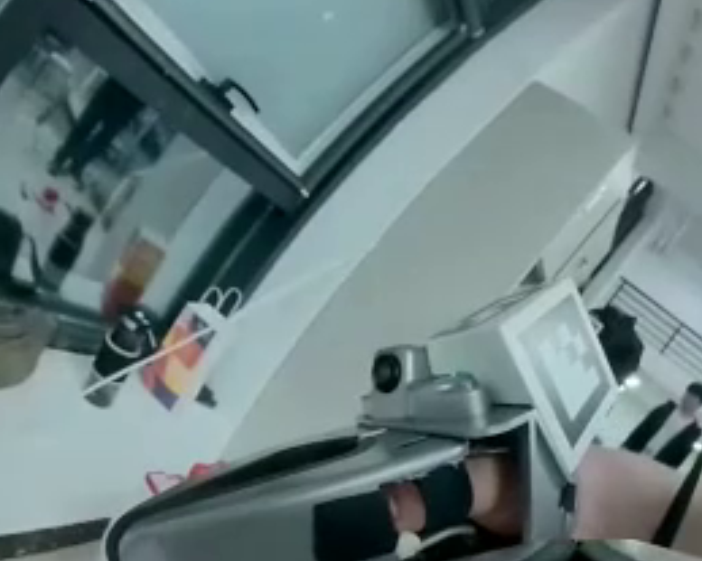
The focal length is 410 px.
The real-world distance between the point at (372, 9) and the point at (570, 55) is approximately 0.70 m.
The real-world distance between the point at (665, 101) and the point at (342, 88) is approximately 1.98 m.
The real-world distance between the point at (369, 17) and the point at (218, 326) is approximately 0.97 m.
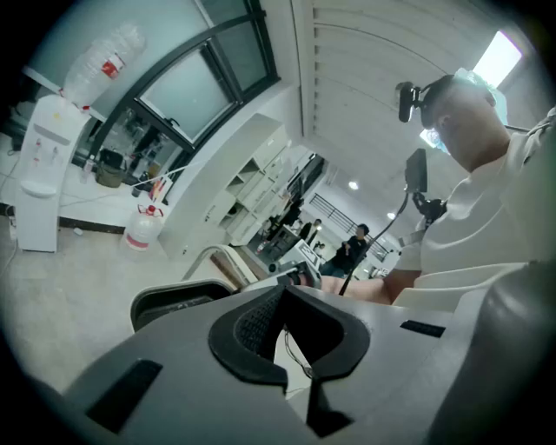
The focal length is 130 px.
The real-world distance between the point at (299, 161) and the point at (294, 129) is approximately 1.12 m.
The real-world distance between the point at (211, 217) and the point at (231, 244) is approximately 0.92 m.
The real-world distance between the point at (371, 151) and the point at (257, 145) is approximately 1.91 m.
